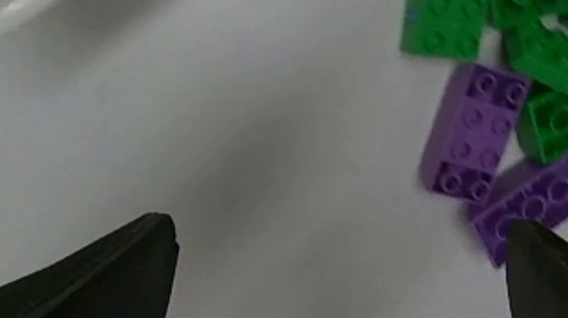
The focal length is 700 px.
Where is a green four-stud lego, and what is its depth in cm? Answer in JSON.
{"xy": [443, 23], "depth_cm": 30.3}
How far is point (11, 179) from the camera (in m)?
0.28
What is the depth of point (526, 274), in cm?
13.1
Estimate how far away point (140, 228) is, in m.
0.13
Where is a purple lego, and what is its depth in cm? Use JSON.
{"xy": [483, 103], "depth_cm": 32.0}
